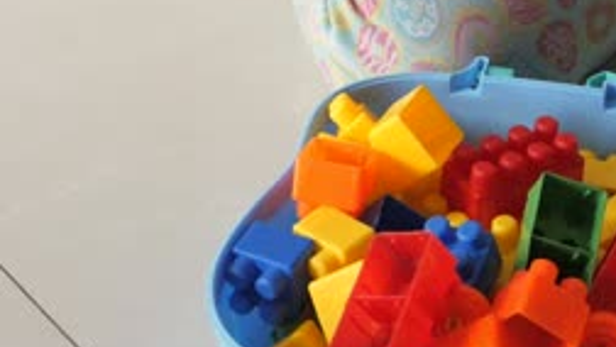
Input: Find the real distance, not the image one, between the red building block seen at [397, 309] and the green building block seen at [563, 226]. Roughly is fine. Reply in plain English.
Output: Somewhere around 85 millimeters.
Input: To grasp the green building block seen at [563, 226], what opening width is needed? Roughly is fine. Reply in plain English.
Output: 31 millimeters wide.
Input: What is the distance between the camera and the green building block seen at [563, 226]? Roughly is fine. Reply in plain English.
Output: Looks like 866 millimeters.
